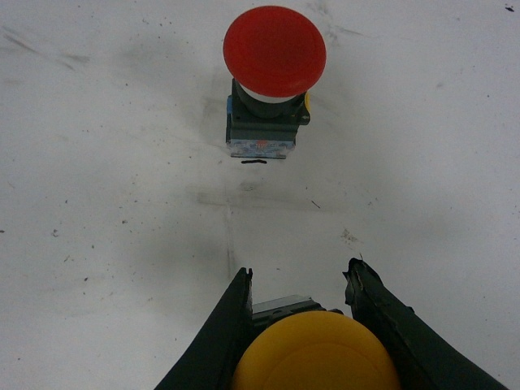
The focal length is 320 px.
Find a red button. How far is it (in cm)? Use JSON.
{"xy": [275, 54], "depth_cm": 11.8}
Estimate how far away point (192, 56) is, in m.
0.198
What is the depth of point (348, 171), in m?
0.190
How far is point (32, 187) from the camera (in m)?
0.170
